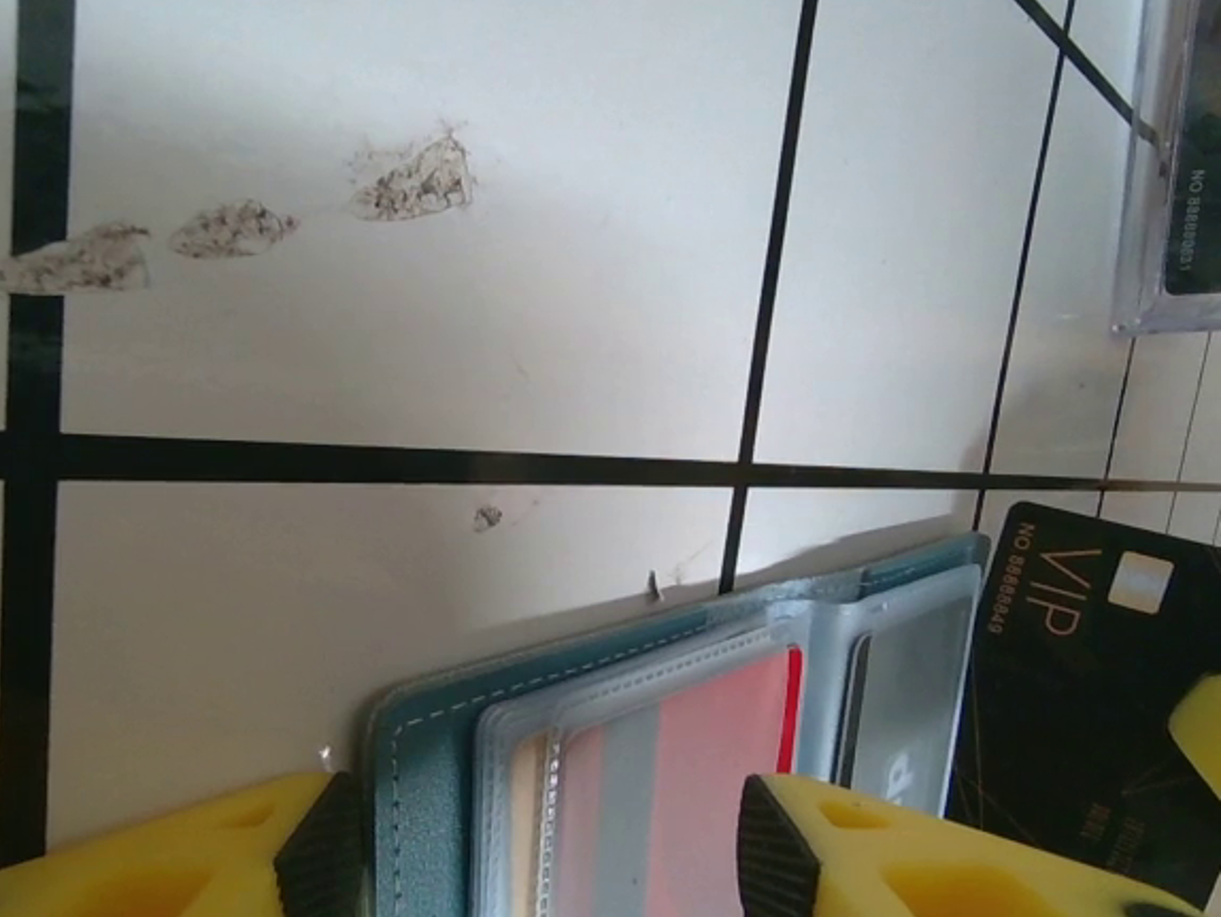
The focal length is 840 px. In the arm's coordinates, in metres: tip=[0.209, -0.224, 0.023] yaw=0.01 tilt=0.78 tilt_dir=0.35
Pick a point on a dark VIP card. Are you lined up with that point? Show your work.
Dark VIP card: at (1100, 611)
Where the gripper would land if it went straight down: (504, 784)
Error right in the image: about 0.142 m
Error up in the image: about -0.006 m, ignoring height (the point only appears above the landing spot because of the viewpoint)
Image right, in the arm's axes = (cos(yaw), sin(yaw)) = (cos(0.01), sin(0.01)) = (1.000, 0.010)
Image up, in the arm's axes = (-sin(yaw), cos(yaw)) = (-0.010, 1.000)
Move = error right * image right + error up * image up = 0.142 * (1.000, 0.010) + (-0.006) * (-0.010, 1.000) = (0.142, -0.005) m
Goal = tip + move = (0.209, -0.224) + (0.142, -0.005) = (0.351, -0.229) m
Distance to move = sqrt(0.142^2 + (-0.005)^2) = 0.142 m
Lined up (within 0.02 m)? 0.142 >= 0.02, so no
